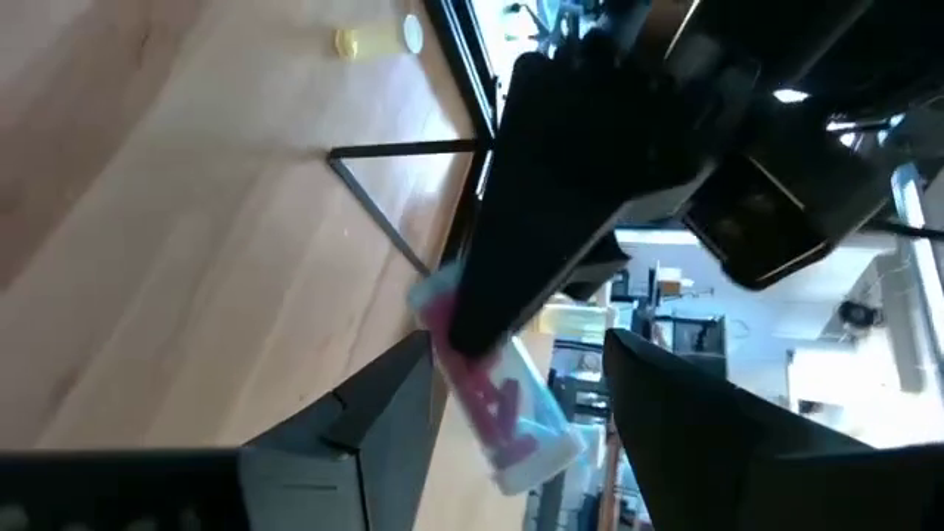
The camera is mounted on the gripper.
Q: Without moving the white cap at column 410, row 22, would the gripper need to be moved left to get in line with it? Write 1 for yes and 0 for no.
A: 1
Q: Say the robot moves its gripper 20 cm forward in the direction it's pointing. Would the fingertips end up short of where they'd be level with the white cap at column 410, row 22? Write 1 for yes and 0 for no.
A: 1
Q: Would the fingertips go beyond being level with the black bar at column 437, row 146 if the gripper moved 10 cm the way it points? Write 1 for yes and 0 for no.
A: 0
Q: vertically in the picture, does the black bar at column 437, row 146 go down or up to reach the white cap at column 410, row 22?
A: up
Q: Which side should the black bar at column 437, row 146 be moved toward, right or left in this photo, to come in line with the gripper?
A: right
